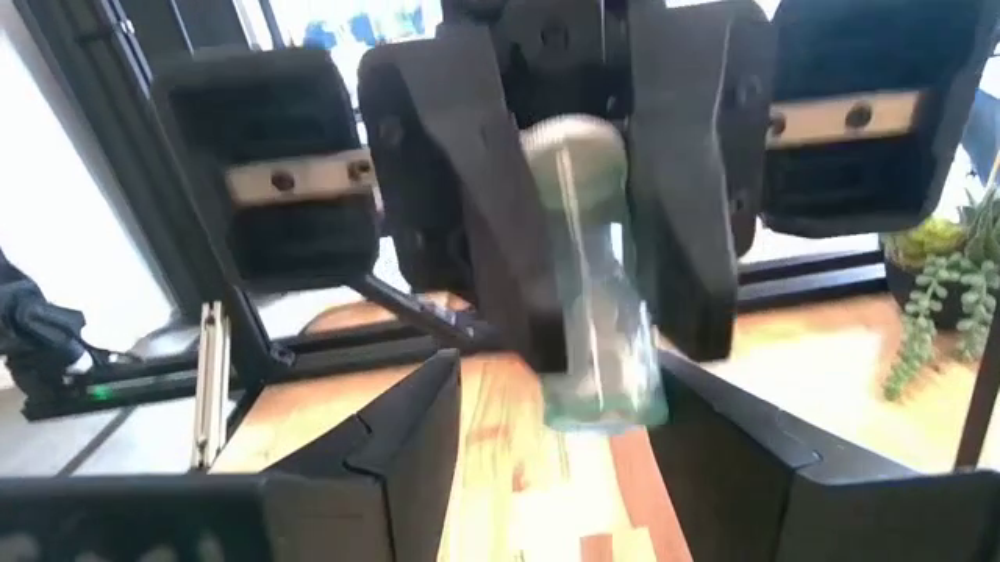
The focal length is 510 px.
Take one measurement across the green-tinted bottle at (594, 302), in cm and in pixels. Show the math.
True size ~ 6.2 cm
Endpoints: (574, 115), (608, 431)
Size in the image = sqrt((608 - 574)**2 + (431 - 115)**2) = 318 px
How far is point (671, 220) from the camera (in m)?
0.081
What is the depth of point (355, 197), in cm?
12.9
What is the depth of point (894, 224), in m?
0.121
